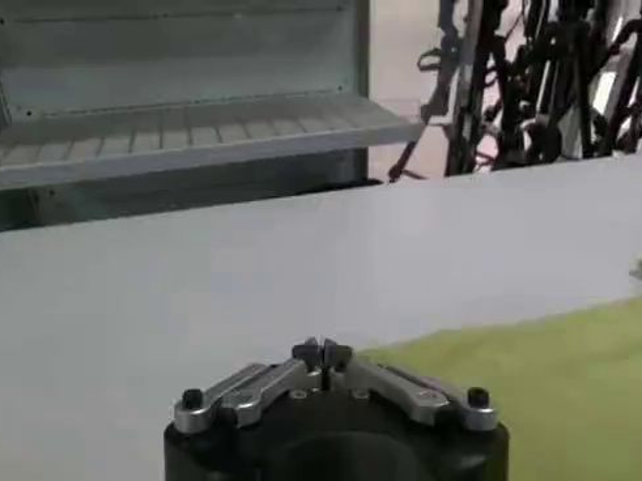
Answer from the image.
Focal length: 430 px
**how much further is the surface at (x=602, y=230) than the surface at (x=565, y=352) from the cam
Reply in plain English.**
by 12.7 cm

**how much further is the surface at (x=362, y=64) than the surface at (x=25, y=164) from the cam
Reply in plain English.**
by 44.6 cm

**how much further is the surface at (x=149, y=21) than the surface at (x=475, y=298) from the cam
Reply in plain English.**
by 66.8 cm

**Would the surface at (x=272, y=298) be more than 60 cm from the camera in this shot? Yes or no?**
no

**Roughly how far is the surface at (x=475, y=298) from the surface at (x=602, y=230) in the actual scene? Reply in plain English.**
16.5 cm or so.

